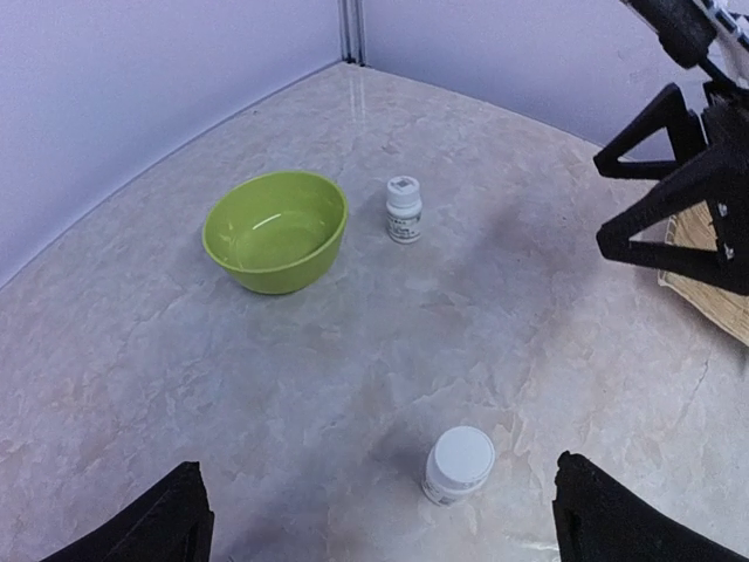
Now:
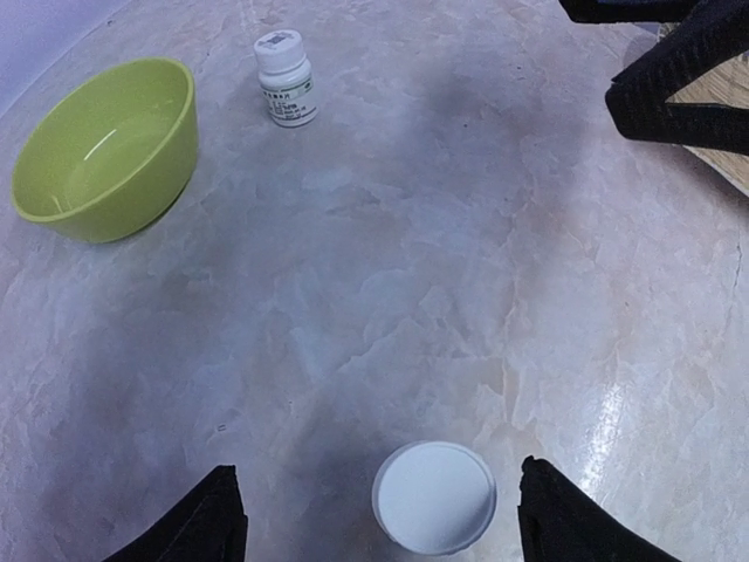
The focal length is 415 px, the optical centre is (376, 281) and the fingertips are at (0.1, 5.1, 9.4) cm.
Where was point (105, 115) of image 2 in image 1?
[274, 202]
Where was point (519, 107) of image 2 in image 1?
[557, 249]
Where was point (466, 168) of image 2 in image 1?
[513, 290]
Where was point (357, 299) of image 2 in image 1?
[431, 362]
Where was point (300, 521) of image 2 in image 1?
[372, 486]
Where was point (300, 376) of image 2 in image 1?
[389, 401]
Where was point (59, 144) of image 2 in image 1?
[237, 213]
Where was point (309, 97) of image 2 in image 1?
[417, 226]
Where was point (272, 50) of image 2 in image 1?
[399, 192]
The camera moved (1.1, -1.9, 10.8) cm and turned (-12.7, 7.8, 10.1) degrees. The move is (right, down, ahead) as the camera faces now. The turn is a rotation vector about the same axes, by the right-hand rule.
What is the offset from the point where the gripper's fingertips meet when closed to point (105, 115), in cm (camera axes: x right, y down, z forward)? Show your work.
In image 1: (274, 202)
Lens distortion: too large to triangulate
Depth ~ 19.7 cm
Right of the camera ~ -16.1 cm
Down from the camera ~ -9.9 cm
From the fingertips = (right, down, depth) - fingertips = (-16.1, -9.9, 19.7) - (0.1, 5.1, 9.4) = (-16.2, -15.0, 10.3) cm
Would the fingertips close on that exact spot? no
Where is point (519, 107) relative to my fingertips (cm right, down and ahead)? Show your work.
In image 1: (557, 249)
Lens distortion: too large to triangulate
Depth ~ 22.6 cm
Right of the camera ~ 8.7 cm
Down from the camera ~ -10.6 cm
From the fingertips = (right, down, depth) - fingertips = (8.7, -10.6, 22.6) - (0.1, 5.1, 9.4) = (8.6, -15.7, 13.2) cm
Would the fingertips close on that exact spot? no
